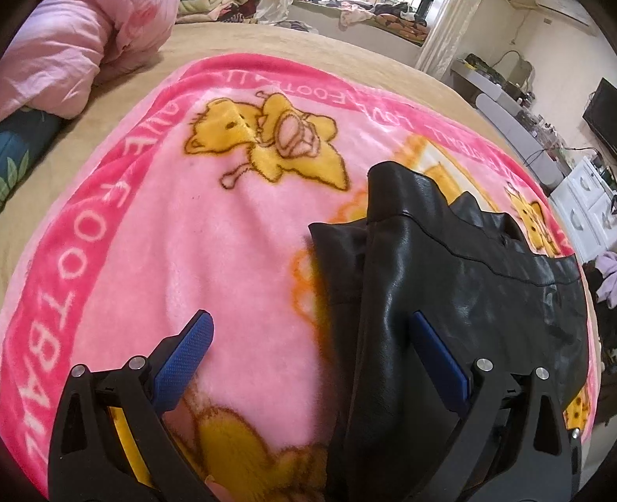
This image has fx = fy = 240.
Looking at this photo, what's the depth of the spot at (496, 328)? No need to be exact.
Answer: About 0.14 m
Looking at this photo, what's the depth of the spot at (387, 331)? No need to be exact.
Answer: About 0.11 m
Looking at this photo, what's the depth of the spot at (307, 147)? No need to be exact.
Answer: About 0.26 m
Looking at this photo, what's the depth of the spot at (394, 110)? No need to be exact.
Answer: About 0.42 m
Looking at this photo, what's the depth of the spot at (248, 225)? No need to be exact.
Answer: About 0.19 m
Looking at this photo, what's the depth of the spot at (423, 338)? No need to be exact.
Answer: About 0.09 m
